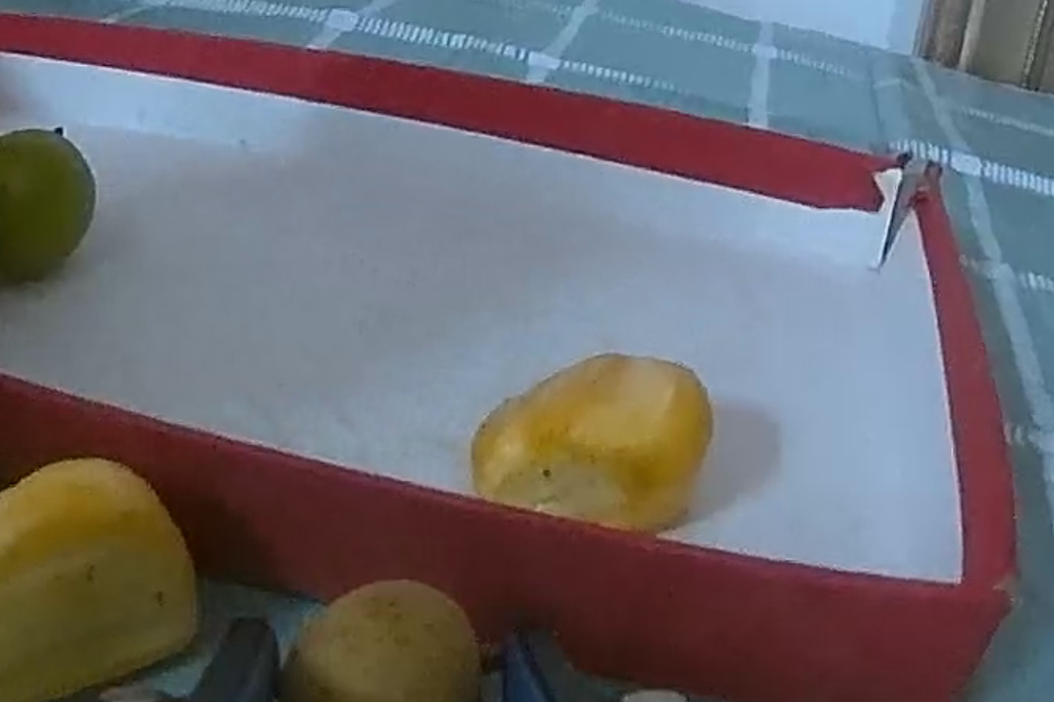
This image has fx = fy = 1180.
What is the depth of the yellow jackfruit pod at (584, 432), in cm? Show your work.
Actual size ≈ 4.3 cm
Edges: (489, 413), (706, 458)
Apparent size = √((706 − 489)² + (458 − 413)²) = 222 px
Depth = focal length × actual size ÷ apparent size = 1180 × 4.3 ÷ 222 = 22.9 cm
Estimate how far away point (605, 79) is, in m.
0.475
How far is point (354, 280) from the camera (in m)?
0.304
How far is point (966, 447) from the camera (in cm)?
21.8
